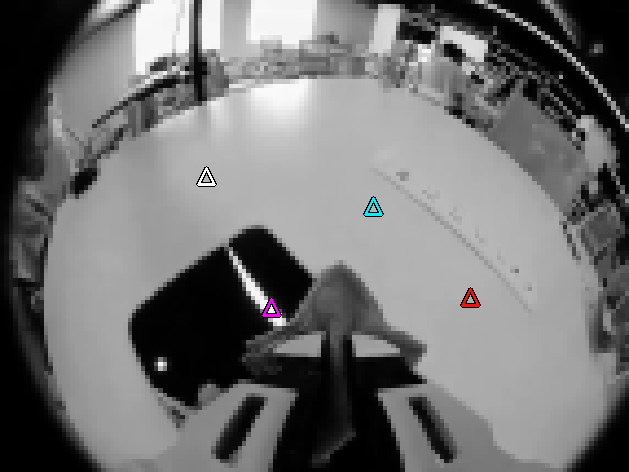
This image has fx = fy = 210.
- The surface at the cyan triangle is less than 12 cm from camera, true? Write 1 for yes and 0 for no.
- 0
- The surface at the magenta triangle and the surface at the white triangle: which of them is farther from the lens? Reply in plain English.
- The surface at the white triangle is the more distant one.
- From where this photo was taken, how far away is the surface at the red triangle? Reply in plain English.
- 16.2 cm or so.
